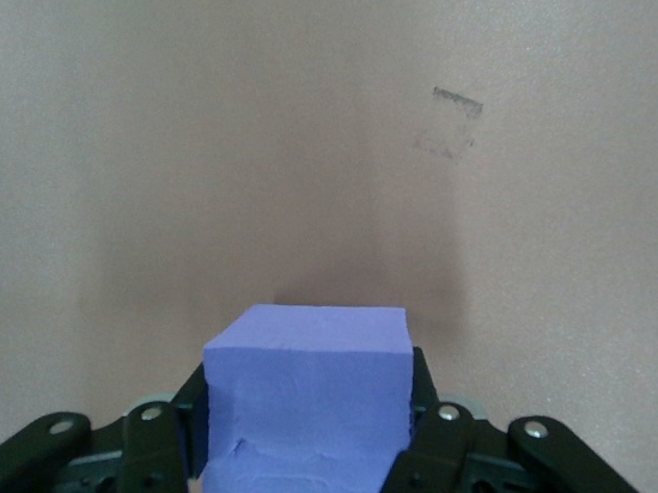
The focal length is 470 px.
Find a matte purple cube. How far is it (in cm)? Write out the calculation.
Location: (308, 399)
Opposite edges: (208, 399), (410, 399)
Size in pixels = 410 − 208 = 202 px
True size ≈ 5.6 cm
Distance = focal length × true size ÷ size in pixels = 470 × 5.6 ÷ 202 = 13.0 cm
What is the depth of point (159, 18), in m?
0.20
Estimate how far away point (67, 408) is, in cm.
20.6
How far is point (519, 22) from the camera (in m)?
0.18
